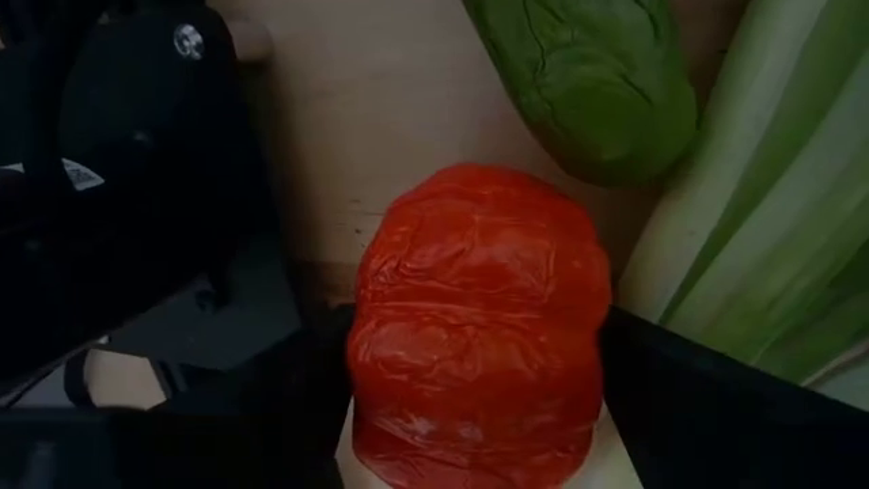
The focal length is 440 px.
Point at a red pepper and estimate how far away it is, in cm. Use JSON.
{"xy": [475, 345], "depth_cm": 8.0}
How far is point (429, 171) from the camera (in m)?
0.135
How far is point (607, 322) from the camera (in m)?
0.095
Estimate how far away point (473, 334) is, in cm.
8.1
